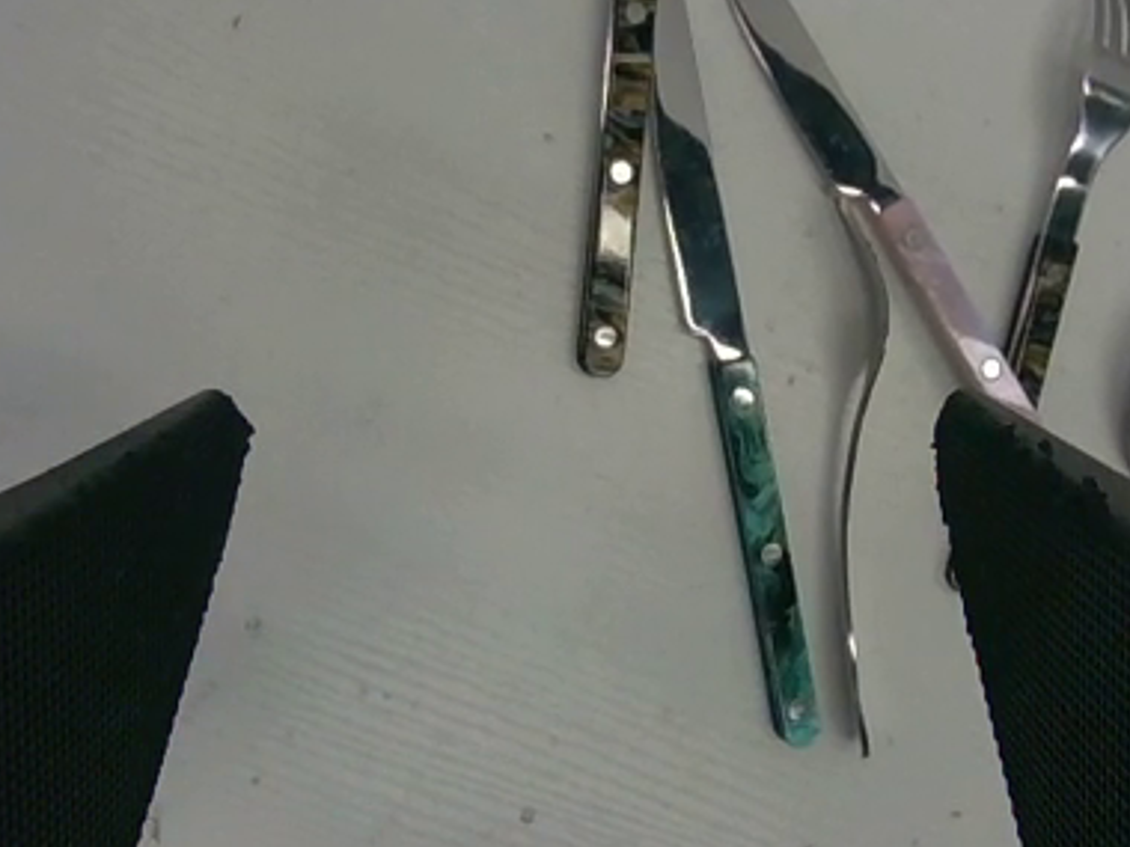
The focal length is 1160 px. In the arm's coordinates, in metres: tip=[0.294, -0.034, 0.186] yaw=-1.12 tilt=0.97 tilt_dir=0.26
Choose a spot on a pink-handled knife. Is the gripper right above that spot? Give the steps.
Pink-handled knife: pixel (857, 158)
Spot straight below the gripper: (427, 440)
Offset right in the picture ≈ 0.126 m
Offset up in the picture ≈ 0.084 m
Picture right, in the arm's axes = (cos(yaw), sin(yaw)) = (cos(-1.12), sin(-1.12)) = (0.436, -0.900)
Picture up, in the arm's axes = (-sin(yaw), cos(yaw)) = (0.900, 0.436)
Move = offset right × picture right + offset up × picture up = 0.126 × (0.436, -0.900) + 0.084 × (0.900, 0.436) = (0.131, -0.077) m
New position = tip + move = (0.294, -0.034) + (0.131, -0.077) = (0.425, -0.111) m
Length of the move = √(0.131² + (-0.077)²) = 0.152 m
Lined up (within 0.02 m)? 0.152 ≥ 0.02, so no
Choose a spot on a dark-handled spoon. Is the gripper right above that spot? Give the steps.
Dark-handled spoon: pixel (625, 40)
Spot straight below the gripper: (427, 440)
Offset right in the picture ≈ 0.052 m
Offset up in the picture ≈ 0.112 m
Picture right, in the arm's axes = (cos(yaw), sin(yaw)) = (cos(-1.12), sin(-1.12)) = (0.436, -0.900)
Picture up, in the arm's axes = (-sin(yaw), cos(yaw)) = (0.900, 0.436)
Move = offset right × picture right + offset up × picture up = 0.052 × (0.436, -0.900) + 0.112 × (0.900, 0.436) = (0.123, 0.002) m
New position = tip + move = (0.294, -0.034) + (0.123, 0.002) = (0.417, -0.032) m
Length of the move = √(0.123² + 0.002²) = 0.123 m
Lined up (within 0.02 m)? 0.123 ≥ 0.02, so no
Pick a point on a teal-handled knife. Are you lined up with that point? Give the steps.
Teal-handled knife: pixel (721, 364)
Spot straight below the gripper: (427, 440)
Offset right in the picture ≈ 0.084 m
Offset up in the picture ≈ 0.022 m
Picture right, in the arm's axes = (cos(yaw), sin(yaw)) = (cos(-1.12), sin(-1.12)) = (0.436, -0.900)
Picture up, in the arm's axes = (-sin(yaw), cos(yaw)) = (0.900, 0.436)
Move = offset right × picture right + offset up × picture up = 0.084 × (0.436, -0.900) + 0.022 × (0.900, 0.436) = (0.056, -0.066) m
New position = tip + move = (0.294, -0.034) + (0.056, -0.066) = (0.350, -0.100) m
Length of the move = √(0.056² + (-0.066)²) = 0.087 m
Lined up (within 0.02 m)? 0.087 ≥ 0.02, so no
